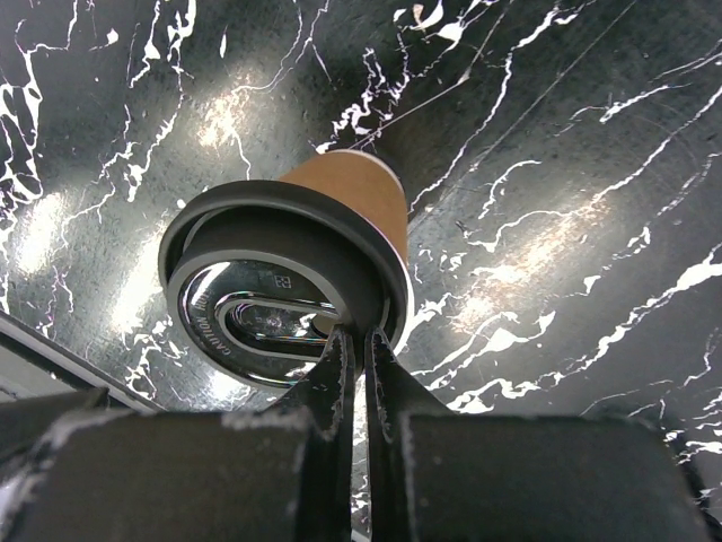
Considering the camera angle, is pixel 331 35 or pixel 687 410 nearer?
pixel 331 35

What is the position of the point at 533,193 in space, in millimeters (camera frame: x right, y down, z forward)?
(84, -41, 221)

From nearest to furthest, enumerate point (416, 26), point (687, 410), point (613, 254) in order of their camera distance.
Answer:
point (416, 26) < point (613, 254) < point (687, 410)

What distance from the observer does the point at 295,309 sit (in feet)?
0.448

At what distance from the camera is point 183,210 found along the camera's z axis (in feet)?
0.456

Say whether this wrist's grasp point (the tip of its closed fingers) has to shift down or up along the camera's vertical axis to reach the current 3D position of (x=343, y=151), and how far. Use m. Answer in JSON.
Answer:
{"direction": "up", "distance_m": 0.079}

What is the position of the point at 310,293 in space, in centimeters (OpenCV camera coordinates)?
(-1.7, 0.5, 13.4)

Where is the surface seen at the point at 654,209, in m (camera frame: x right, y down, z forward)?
(0.141, -0.032, 0.213)

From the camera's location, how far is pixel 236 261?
0.131 m

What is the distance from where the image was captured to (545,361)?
274mm

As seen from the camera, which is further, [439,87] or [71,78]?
[71,78]

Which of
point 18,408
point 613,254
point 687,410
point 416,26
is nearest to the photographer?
point 18,408

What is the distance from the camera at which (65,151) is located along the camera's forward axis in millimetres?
261

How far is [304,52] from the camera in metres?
0.206

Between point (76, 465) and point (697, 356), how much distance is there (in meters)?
0.307

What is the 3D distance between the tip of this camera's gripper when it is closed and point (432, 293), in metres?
0.122

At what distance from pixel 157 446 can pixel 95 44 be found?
262 mm

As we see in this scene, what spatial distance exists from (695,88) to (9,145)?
14.37 inches

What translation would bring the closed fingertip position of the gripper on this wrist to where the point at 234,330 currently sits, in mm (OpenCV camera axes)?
(-44, -1, 3)

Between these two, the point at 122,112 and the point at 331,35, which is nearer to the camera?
the point at 331,35

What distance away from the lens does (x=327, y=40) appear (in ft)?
0.662

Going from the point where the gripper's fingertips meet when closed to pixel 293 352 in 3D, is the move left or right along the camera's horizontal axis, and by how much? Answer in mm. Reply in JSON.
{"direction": "left", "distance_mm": 23}

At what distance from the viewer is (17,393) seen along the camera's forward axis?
40.5cm

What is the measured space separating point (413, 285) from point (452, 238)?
38mm

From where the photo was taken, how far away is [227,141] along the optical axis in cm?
23.8

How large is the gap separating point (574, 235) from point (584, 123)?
0.057m

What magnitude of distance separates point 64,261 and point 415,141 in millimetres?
260
